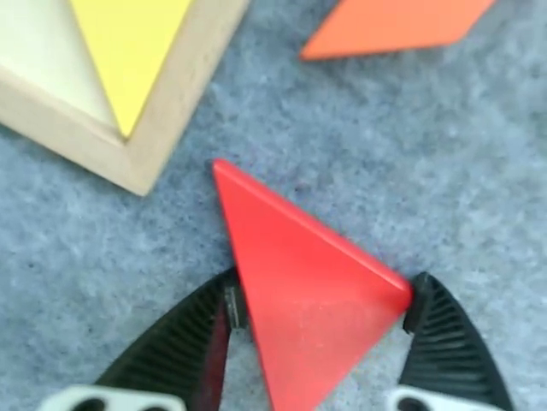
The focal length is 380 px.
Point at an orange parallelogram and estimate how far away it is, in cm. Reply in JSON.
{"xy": [392, 26], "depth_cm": 8.3}
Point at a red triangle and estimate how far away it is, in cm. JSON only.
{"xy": [308, 290], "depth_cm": 10.5}
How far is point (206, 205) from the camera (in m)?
0.107
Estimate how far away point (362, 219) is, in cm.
10.9
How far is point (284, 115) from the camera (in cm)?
9.8
